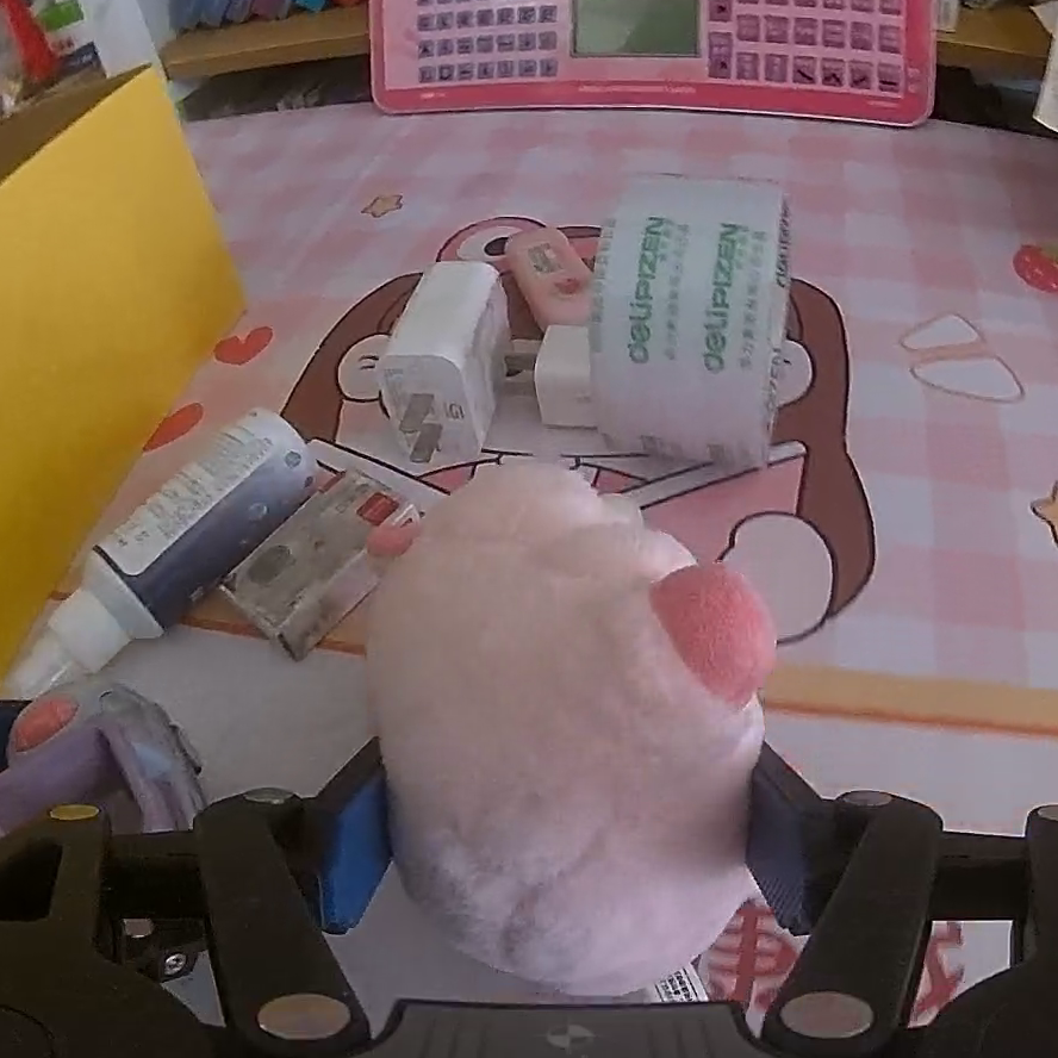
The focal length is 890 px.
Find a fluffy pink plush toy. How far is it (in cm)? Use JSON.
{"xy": [564, 680], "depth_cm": 11.3}
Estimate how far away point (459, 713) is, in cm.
11.7
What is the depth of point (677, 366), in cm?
21.7
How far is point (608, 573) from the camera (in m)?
0.118
